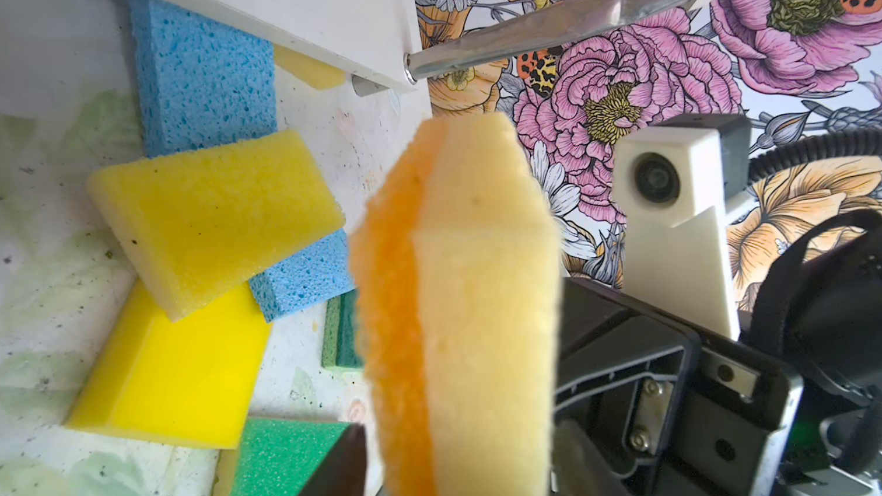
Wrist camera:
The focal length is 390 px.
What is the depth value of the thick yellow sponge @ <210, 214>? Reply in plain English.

The estimated depth of the thick yellow sponge @ <210, 214> from the camera is 19.9 cm.

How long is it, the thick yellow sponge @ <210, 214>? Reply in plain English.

The span of the thick yellow sponge @ <210, 214> along its longest direction is 11.5 cm.

